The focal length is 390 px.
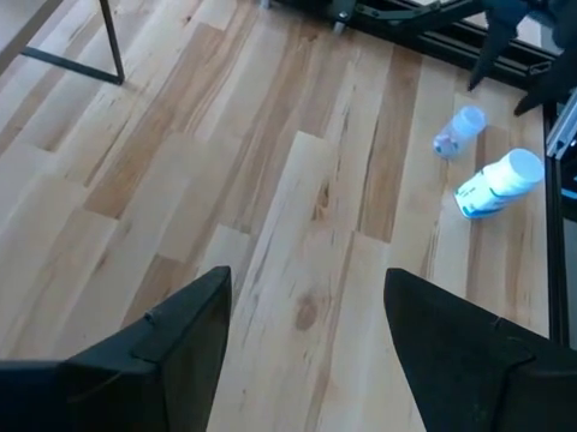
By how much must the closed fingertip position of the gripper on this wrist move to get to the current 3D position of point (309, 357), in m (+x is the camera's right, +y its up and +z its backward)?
(0.011, -0.106, -0.237)

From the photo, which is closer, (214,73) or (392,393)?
(392,393)

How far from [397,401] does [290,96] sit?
34.6cm

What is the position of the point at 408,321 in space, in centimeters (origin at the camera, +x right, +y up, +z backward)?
(2.8, -2.5, -9.1)

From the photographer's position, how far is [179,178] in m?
0.397

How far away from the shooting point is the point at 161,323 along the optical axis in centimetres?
7.0

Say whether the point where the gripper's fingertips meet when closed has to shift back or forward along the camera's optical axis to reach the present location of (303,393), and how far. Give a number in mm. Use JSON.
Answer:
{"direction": "forward", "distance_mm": 224}

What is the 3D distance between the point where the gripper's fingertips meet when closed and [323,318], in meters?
0.266

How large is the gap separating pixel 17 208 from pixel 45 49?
0.199 metres

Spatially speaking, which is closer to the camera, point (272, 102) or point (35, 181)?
point (35, 181)

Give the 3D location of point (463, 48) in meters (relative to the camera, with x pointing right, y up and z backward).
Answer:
(0.241, 0.231, -0.540)

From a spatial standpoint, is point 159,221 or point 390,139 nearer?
point 159,221

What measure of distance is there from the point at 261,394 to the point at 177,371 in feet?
0.958

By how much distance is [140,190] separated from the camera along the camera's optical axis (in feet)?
1.255

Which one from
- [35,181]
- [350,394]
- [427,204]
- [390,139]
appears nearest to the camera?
[350,394]

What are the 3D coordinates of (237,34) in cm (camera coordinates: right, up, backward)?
(-6.5, 23.3, -49.7)

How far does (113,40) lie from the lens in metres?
0.380

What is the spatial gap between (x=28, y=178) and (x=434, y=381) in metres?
0.407

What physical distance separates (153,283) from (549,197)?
465mm

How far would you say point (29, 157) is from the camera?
0.375 m

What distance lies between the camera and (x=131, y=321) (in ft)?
1.086

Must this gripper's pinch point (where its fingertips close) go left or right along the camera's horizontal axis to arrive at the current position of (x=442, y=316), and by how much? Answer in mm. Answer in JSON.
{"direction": "right", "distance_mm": 23}

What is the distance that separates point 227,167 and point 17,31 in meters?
0.209

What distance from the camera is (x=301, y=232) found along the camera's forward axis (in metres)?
0.396

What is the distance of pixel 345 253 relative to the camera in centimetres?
39.5

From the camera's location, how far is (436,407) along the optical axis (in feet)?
0.261

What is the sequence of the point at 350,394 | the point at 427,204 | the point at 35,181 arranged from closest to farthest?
the point at 350,394, the point at 35,181, the point at 427,204
